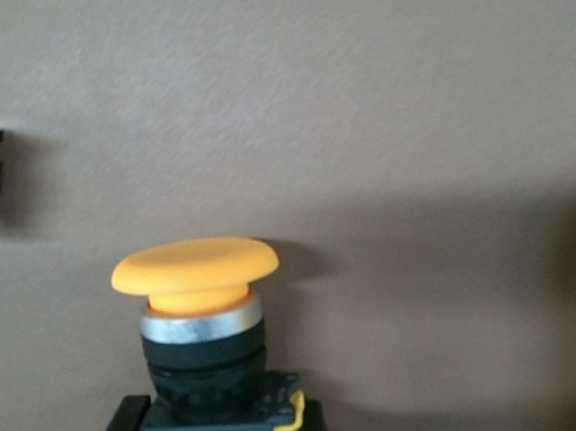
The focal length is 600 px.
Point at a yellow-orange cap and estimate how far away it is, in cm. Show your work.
Location: (191, 278)
Endpoints: (115, 288), (276, 268)
Span in the image = sqrt((276 - 115)^2 + (288 - 268)^2) = 162 px
Actual span: about 3.7 cm
Distance from the camera = focal length * actual span / span in the image = 600 * 3.7 / 162 = 13.7 cm
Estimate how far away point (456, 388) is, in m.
0.15
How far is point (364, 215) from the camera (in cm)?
15.4
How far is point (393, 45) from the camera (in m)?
0.15
